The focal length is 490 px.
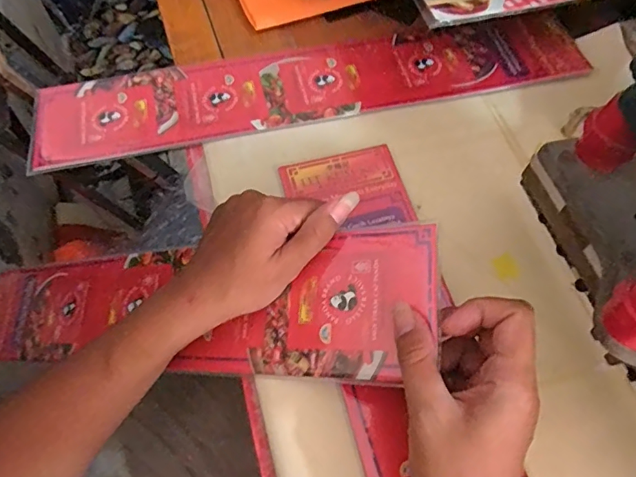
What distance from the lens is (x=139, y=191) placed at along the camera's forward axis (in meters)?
1.342

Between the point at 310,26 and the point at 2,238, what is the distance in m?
0.759

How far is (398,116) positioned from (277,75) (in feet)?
0.433

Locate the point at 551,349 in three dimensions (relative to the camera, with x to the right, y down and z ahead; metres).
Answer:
(0.179, 0.085, 0.376)

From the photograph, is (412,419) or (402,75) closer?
(412,419)

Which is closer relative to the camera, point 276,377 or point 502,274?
point 276,377

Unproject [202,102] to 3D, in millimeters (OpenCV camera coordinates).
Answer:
(-114, -134, 488)

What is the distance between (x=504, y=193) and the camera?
441mm

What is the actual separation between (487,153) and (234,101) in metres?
0.251

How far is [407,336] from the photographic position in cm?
30.7

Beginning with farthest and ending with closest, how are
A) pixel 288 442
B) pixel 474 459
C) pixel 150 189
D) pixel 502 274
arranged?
pixel 150 189 → pixel 502 274 → pixel 288 442 → pixel 474 459

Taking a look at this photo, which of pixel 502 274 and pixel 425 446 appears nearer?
pixel 425 446

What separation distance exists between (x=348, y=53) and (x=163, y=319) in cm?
34.0

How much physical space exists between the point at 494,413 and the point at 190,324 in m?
0.210

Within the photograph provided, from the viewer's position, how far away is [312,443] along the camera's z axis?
1.115 ft

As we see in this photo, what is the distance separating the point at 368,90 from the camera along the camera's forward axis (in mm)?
493

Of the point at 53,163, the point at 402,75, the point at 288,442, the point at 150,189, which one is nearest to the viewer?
the point at 288,442

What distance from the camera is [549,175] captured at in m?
0.338

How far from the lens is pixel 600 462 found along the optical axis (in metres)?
0.334

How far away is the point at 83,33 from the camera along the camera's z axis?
1.724m

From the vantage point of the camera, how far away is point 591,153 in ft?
1.024

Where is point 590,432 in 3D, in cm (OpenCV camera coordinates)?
(19.0, 13.5, 34.3)

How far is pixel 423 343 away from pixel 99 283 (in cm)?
34.6
